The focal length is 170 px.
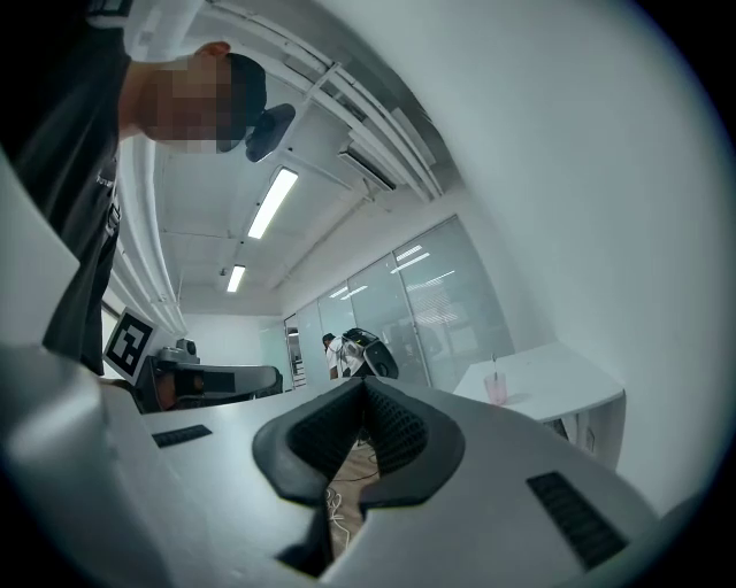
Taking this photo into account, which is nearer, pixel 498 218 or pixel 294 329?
pixel 498 218

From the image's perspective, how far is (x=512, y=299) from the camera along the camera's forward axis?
5.096 feet

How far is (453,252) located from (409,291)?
0.797 metres

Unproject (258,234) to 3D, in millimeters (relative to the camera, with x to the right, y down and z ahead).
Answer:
(-1495, -790, 2145)

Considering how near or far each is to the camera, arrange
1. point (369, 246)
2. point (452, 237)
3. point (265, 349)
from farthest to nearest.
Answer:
1. point (265, 349)
2. point (369, 246)
3. point (452, 237)

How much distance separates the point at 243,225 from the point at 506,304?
4.039 m

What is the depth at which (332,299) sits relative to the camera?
3.568 metres

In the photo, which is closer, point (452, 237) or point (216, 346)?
point (452, 237)

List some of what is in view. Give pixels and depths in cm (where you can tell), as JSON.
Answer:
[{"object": "white table", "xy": [552, 385]}, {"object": "small pink cup", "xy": [496, 391], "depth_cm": 46.6}, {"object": "toothbrush", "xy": [496, 365]}]

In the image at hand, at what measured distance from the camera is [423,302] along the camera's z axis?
2.281 m

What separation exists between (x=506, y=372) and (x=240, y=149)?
3100mm

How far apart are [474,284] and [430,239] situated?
846mm

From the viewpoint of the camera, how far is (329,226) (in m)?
3.172

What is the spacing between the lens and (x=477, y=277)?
1.840 m

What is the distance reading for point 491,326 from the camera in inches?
66.81

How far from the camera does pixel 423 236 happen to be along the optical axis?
2.332 meters

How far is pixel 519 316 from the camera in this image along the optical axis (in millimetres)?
1493

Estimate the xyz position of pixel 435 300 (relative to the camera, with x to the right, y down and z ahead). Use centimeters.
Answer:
(91.8, 12.0, 217.9)
